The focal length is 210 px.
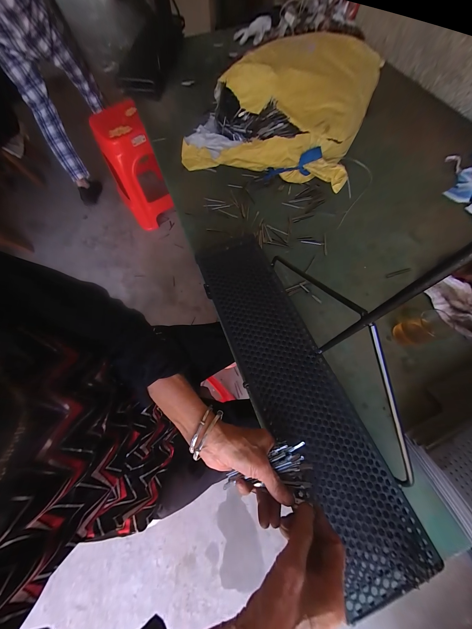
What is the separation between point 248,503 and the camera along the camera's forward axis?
32.20 inches

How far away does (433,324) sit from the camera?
15.76 inches

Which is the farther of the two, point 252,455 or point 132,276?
point 132,276

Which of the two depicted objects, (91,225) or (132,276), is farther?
(91,225)

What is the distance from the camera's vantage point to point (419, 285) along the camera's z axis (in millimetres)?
159

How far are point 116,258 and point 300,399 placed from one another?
4.604 ft

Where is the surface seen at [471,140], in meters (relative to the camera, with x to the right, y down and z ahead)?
(0.668, -0.493, 0.585)

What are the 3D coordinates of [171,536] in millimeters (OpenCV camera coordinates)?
(-253, 876, 814)

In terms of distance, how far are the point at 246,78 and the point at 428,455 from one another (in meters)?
0.882

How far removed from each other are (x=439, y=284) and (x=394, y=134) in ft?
1.694

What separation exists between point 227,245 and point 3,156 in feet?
6.510

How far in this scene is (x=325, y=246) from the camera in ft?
1.761

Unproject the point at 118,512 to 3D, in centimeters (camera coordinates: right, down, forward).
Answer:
(-17.6, 29.8, 30.9)

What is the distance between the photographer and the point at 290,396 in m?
0.346

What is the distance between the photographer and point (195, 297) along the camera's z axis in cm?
117.4

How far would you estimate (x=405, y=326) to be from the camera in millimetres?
438

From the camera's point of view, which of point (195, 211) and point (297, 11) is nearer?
point (195, 211)

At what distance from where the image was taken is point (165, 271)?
1244 millimetres

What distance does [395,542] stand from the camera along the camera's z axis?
0.894 feet

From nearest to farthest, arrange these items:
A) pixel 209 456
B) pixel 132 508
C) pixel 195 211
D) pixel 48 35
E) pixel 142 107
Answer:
pixel 209 456
pixel 132 508
pixel 195 211
pixel 142 107
pixel 48 35

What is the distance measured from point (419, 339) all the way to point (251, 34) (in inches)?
54.79

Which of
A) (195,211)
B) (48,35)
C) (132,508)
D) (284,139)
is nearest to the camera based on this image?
(132,508)

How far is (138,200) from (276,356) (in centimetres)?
133.4
